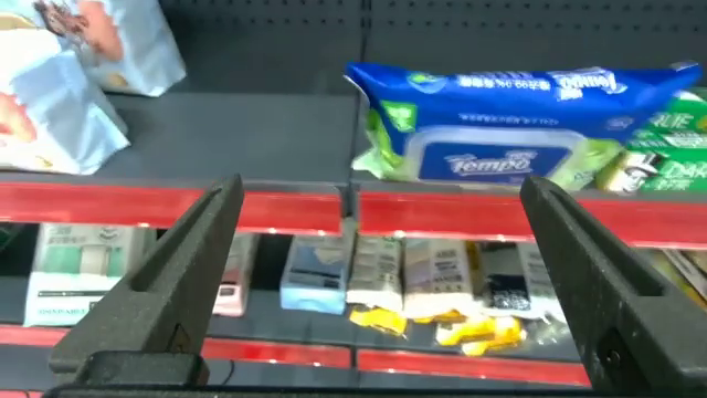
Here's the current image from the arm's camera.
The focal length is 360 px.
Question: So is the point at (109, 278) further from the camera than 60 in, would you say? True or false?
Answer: False.

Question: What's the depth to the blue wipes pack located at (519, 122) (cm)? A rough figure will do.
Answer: 22 cm from the camera.

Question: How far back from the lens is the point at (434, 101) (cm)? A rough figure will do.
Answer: Looks like 21 cm.

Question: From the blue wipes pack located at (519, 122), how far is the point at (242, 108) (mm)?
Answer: About 271 mm, straight-line.

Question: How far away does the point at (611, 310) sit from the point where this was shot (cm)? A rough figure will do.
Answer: Its depth is about 8 cm.

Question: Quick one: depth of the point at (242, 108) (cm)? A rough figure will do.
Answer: That's 38 cm.

